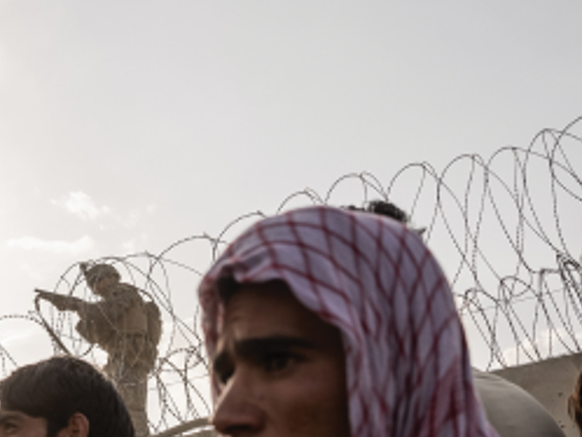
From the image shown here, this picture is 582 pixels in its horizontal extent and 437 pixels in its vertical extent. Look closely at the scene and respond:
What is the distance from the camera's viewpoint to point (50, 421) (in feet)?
9.51

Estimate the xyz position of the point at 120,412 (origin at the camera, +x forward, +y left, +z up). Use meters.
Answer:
(3.01, 0.58, -0.67)

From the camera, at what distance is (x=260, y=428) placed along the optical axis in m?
1.35

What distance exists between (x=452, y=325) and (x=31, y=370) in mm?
1945

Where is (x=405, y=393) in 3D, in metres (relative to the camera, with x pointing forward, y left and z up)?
(1.35, -0.17, -0.26)

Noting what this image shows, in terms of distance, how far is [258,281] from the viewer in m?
1.45

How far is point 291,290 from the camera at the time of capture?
144 cm

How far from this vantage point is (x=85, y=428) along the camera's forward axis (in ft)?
9.56

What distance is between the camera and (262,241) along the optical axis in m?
1.49

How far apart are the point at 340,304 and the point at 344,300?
0.02 metres

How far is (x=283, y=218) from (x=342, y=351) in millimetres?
259

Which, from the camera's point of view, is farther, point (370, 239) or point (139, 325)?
point (139, 325)

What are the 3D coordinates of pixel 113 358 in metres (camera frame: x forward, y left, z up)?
(6.13, 1.23, -0.97)

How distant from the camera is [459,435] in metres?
1.29

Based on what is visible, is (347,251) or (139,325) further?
(139,325)

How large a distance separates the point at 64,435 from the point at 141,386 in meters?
3.40

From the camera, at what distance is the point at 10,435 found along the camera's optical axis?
2886mm

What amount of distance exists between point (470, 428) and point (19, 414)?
2.01 meters

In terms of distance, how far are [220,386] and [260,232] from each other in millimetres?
289

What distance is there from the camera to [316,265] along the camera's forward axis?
1.42 metres

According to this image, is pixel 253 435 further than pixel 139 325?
No
